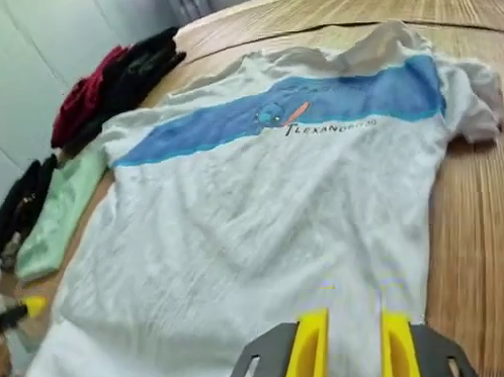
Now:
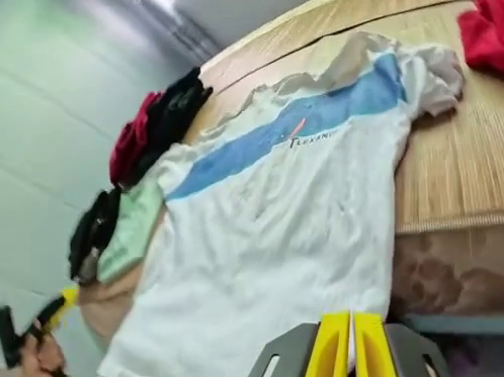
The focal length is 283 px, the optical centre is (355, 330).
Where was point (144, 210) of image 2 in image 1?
[73, 196]
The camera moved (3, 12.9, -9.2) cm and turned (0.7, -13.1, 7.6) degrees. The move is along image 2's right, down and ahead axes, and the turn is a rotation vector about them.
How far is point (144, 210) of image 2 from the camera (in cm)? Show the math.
In image 1: (73, 196)
Lens distortion: too large to triangulate
Depth by eye ≈ 70.4 cm
